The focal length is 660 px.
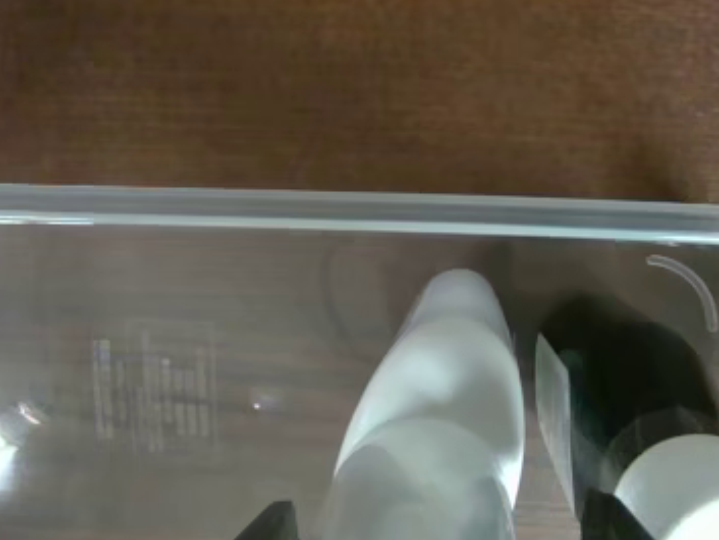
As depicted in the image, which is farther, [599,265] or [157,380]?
[157,380]

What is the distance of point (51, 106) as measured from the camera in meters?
0.221

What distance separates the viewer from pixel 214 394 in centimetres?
22.4

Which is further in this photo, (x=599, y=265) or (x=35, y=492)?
(x=35, y=492)

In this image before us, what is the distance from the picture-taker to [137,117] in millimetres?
217

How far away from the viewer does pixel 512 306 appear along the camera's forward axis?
20.5cm

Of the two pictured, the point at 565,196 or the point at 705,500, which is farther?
the point at 565,196

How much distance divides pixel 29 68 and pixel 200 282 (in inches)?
3.40

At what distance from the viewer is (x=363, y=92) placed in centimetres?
20.5

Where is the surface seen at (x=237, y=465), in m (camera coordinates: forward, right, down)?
(0.227, -0.041, 0.067)

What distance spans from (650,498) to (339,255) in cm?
13.0

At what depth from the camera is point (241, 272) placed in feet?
0.713

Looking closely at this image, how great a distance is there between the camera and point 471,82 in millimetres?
199

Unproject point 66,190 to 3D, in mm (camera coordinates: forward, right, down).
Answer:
(224, -95, -26)

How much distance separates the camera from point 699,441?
10.5 centimetres

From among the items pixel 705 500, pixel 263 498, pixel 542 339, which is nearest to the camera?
pixel 705 500

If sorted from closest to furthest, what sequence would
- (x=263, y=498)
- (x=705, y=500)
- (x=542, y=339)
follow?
(x=705, y=500) < (x=542, y=339) < (x=263, y=498)

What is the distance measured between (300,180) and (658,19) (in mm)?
117

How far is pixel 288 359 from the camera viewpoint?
21.9 centimetres

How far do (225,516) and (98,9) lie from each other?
6.71 inches

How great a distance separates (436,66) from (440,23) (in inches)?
0.49

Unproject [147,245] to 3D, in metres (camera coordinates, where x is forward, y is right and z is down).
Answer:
(0.221, -0.068, -0.008)

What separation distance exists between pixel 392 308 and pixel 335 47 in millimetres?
82
